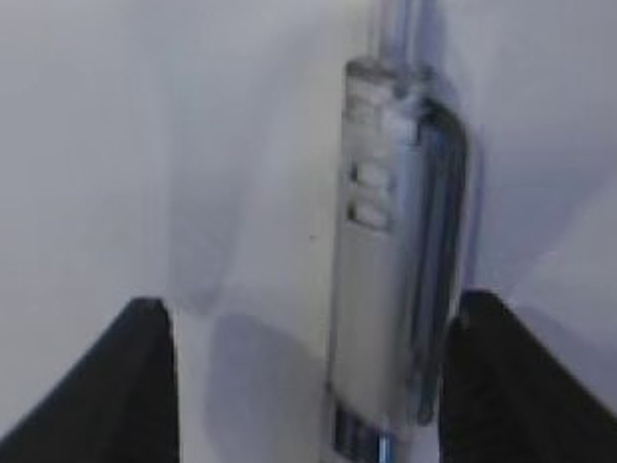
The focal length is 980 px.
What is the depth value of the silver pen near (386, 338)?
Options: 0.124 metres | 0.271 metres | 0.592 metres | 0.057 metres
0.124 metres
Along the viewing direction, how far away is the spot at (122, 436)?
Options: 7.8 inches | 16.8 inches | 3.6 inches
3.6 inches
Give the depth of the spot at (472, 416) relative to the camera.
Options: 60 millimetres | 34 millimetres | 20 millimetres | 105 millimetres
105 millimetres
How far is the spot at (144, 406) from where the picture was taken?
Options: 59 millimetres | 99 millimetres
99 millimetres
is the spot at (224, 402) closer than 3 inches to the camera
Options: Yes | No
No
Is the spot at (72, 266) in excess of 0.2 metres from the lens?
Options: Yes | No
No
